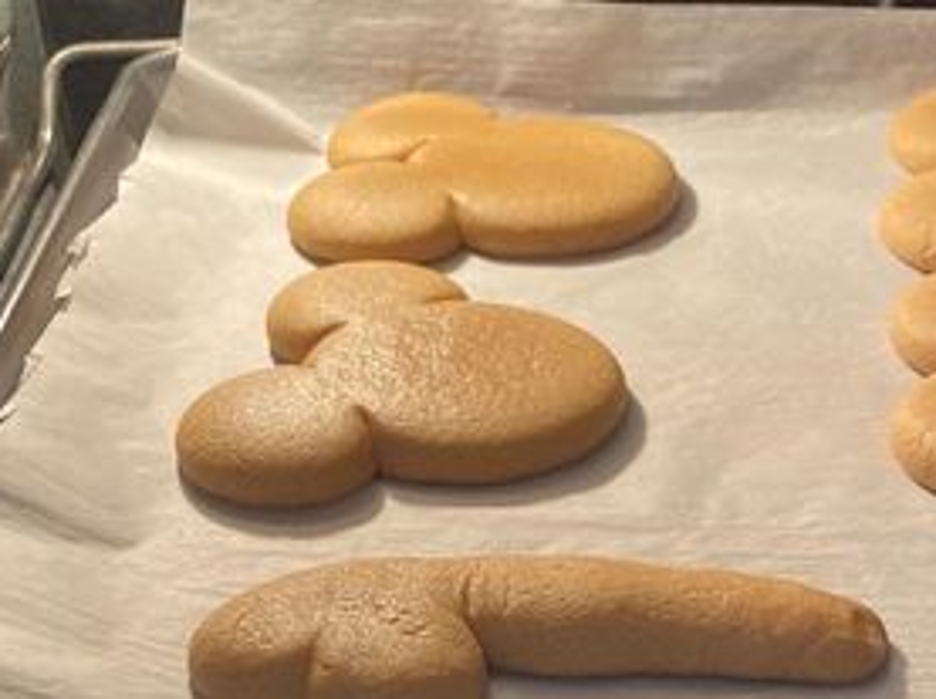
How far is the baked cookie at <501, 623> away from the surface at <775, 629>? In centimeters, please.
About 5.4 centimeters.

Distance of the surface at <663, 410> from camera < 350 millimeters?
no

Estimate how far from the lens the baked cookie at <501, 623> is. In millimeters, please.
Roughly 522 millimeters from the viewpoint.

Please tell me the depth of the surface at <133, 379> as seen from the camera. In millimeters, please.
Maybe 600 millimeters.

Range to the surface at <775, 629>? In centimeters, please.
Depth: 51.8 centimeters.

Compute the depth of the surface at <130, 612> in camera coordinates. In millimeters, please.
About 537 millimeters.

